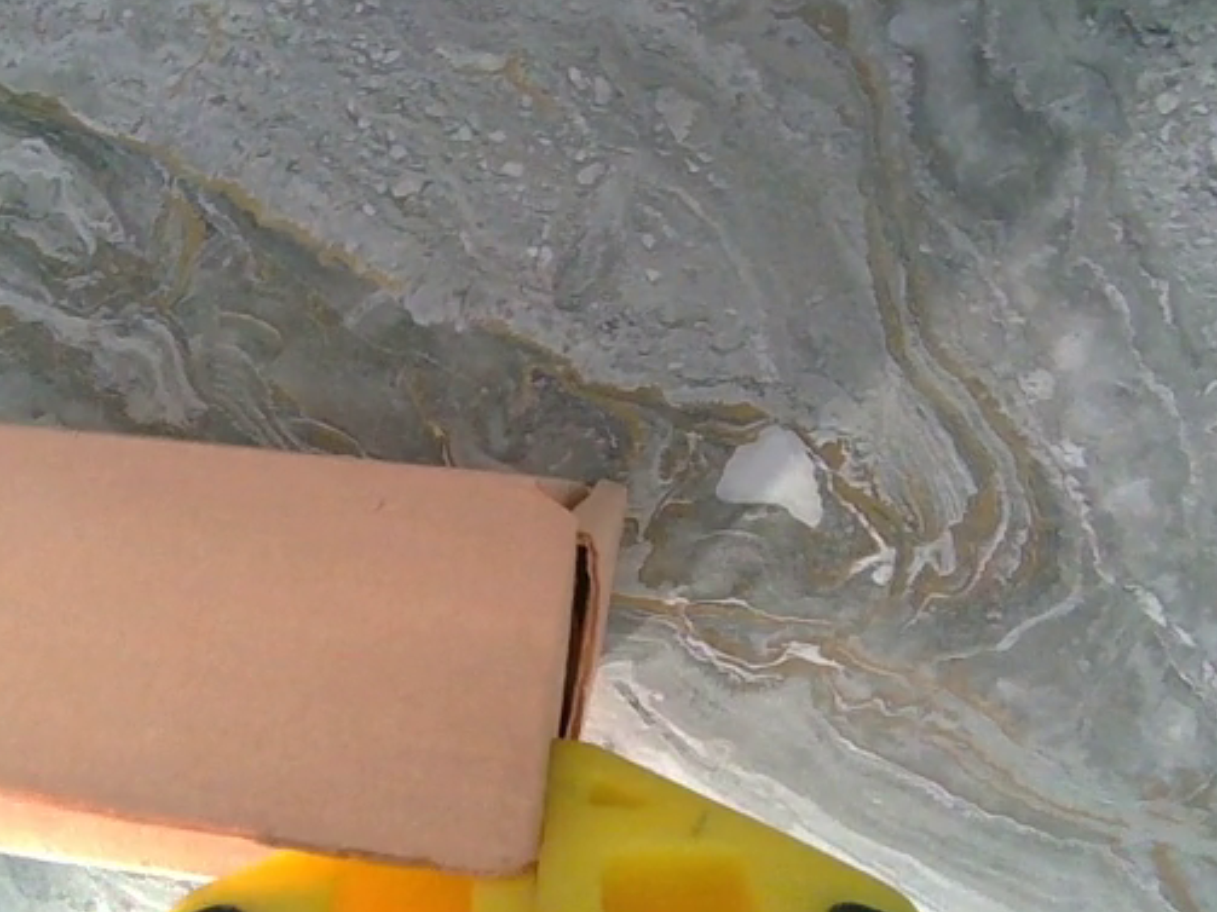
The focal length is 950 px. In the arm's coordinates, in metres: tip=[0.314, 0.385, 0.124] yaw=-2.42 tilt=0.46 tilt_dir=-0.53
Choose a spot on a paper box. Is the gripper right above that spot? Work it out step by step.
Paper box: pixel (160, 639)
Going straight down, the gripper lands at: (610, 610)
Gap right in the picture ≈ -0.034 m
Gap up in the picture ≈ 0.018 m (as if seen from straight overhead; perspective puts the point's pixel below the landing spot)
Picture right, in the arm's axes = (cos(yaw), sin(yaw)) = (cos(-2.42), sin(-2.42)) = (-0.751, -0.661)
Picture up, in the arm's axes = (-sin(yaw), cos(yaw)) = (0.661, -0.751)
Move = gap right · picture right + gap up · picture up = -0.034 · (-0.751, -0.661) + 0.018 · (0.661, -0.751) = (0.037, 0.009) m
Target = tip + move = (0.314, 0.385) + (0.037, 0.009) = (0.351, 0.394) m
Distance to move = √(0.037² + 0.009²) = 0.038 m
Lined up (within 0.02 m)? 0.038 ≥ 0.02, so no
